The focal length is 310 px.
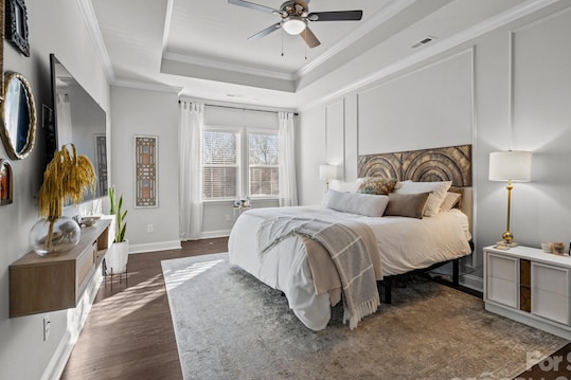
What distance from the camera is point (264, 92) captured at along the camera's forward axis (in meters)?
5.53

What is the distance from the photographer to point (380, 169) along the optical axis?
468 cm

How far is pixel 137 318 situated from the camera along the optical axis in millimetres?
2792

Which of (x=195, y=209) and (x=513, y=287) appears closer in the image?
(x=513, y=287)

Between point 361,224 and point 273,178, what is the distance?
4266 millimetres

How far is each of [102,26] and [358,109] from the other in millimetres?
3672

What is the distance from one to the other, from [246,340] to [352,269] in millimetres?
1000

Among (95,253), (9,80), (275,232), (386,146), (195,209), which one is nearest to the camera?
(9,80)

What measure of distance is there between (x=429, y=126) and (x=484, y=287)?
2.07 meters

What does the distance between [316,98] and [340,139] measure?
3.35 feet

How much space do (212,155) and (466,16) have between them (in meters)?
4.80

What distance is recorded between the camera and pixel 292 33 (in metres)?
3.05

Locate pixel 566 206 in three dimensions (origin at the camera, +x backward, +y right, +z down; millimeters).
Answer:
(-2616, 2485, 150)

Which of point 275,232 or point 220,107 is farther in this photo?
point 220,107

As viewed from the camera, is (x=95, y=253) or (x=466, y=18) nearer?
(x=95, y=253)

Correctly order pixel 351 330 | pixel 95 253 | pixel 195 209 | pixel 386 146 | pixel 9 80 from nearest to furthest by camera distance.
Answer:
1. pixel 9 80
2. pixel 95 253
3. pixel 351 330
4. pixel 386 146
5. pixel 195 209

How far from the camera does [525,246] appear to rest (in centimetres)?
290

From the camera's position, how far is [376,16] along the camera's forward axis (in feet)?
11.6

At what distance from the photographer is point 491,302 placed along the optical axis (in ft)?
8.87

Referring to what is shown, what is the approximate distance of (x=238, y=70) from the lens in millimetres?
5054

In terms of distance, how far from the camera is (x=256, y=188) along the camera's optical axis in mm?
6731

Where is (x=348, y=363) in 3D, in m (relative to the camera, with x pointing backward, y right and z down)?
(-2.02, 0.42, 1.15)

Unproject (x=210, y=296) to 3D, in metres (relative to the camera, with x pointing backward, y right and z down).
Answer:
(-3.19, -0.77, 1.10)
